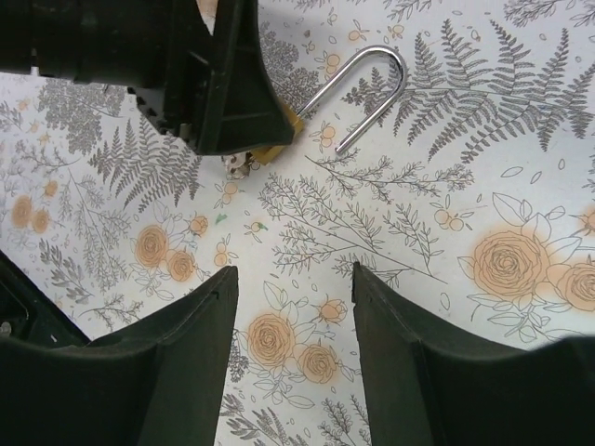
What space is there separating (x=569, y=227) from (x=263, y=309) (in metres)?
0.208

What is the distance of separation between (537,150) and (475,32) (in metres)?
0.092

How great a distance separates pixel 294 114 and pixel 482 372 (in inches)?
9.79

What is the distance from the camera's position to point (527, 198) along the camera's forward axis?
0.221 meters

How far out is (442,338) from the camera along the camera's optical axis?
0.253 ft

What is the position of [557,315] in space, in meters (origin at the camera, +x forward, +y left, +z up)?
(0.207, -0.148, -0.051)

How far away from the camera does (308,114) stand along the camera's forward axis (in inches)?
11.43

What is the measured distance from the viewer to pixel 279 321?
276 millimetres

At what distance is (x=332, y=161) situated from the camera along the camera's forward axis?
0.276 m

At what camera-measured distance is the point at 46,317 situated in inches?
15.43

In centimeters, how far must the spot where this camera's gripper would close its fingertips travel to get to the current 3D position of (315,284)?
12.2

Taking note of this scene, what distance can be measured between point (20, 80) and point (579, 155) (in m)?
0.604

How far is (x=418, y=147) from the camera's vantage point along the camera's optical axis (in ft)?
0.825

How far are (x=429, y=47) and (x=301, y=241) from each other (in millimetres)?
166

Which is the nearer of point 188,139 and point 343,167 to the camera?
point 188,139

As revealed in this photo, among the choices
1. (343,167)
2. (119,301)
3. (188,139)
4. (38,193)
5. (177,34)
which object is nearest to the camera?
(177,34)

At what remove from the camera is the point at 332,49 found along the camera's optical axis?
0.289 m

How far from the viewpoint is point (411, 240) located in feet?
0.805

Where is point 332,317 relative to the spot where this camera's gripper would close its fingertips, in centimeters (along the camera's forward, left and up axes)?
(11.1, -2.6, -4.5)

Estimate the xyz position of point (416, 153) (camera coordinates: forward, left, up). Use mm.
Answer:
(251, -82, 51)

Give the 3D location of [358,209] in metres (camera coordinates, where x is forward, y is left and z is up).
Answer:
(0.263, -0.043, 0.013)

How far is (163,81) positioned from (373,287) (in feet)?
0.516

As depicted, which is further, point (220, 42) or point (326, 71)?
point (326, 71)

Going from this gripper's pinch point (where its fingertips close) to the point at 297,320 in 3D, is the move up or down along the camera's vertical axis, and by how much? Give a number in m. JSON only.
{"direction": "down", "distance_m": 0.050}

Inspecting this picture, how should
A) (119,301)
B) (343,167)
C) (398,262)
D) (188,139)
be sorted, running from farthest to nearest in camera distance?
(119,301) > (343,167) > (398,262) > (188,139)

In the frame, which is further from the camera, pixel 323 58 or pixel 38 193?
pixel 38 193

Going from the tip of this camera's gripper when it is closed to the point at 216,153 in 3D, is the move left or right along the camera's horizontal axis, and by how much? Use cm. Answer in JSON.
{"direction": "left", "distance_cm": 4.8}
